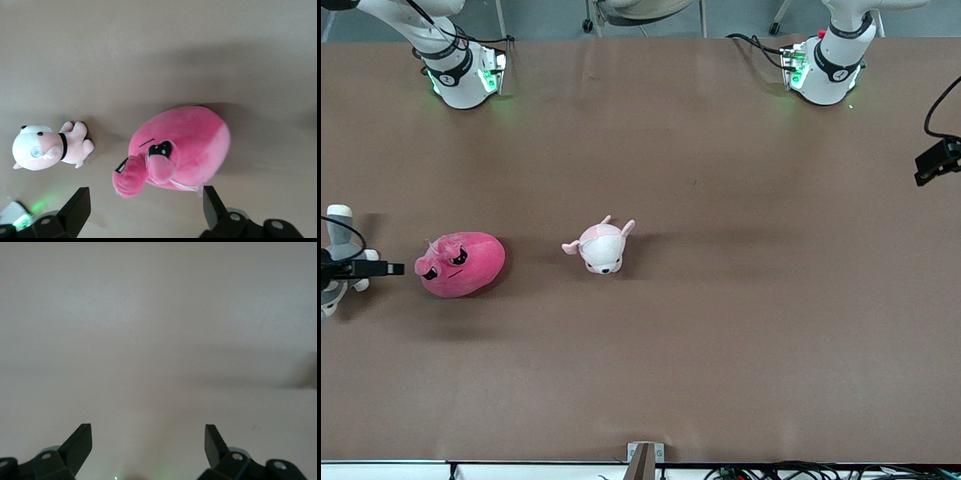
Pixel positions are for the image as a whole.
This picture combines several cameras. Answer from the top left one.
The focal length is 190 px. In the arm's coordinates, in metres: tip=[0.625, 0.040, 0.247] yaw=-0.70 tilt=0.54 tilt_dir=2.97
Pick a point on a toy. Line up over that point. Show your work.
Toy: at (178, 149)
Going straight down, the gripper lands at: (196, 127)
Offset right in the picture ≈ -0.010 m
Offset up in the picture ≈ -0.014 m
Picture right, in the arm's axes = (cos(yaw), sin(yaw)) = (cos(-0.70), sin(-0.70)) = (0.765, -0.644)
Picture up, in the arm's axes = (-sin(yaw), cos(yaw)) = (0.644, 0.765)
Move = offset right * picture right + offset up * picture up = -0.010 * (0.765, -0.644) + (-0.014) * (0.644, 0.765) = (-0.017, -0.004) m
Target = tip + move = (0.625, 0.040) + (-0.017, -0.004) = (0.608, 0.036) m
Distance to move = sqrt((-0.017)^2 + (-0.004)^2) = 0.017 m
Lined up before the move (within 0.02 m)? 0.017 < 0.02, so yes
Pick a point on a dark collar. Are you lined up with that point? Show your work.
Dark collar: at (65, 146)
Going straight down, the gripper lands at: (196, 127)
Offset right in the picture ≈ -0.351 m
Offset up in the picture ≈ -0.130 m
Picture right, in the arm's axes = (cos(yaw), sin(yaw)) = (cos(-0.70), sin(-0.70)) = (0.765, -0.644)
Picture up, in the arm's axes = (-sin(yaw), cos(yaw)) = (0.644, 0.765)
Move = offset right * picture right + offset up * picture up = -0.351 * (0.765, -0.644) + (-0.130) * (0.644, 0.765) = (-0.352, 0.127) m
Target = tip + move = (0.625, 0.040) + (-0.352, 0.127) = (0.273, 0.167) m
Distance to move = sqrt((-0.352)^2 + 0.127^2) = 0.374 m
Lined up (within 0.02 m)? 0.374 >= 0.02, so no
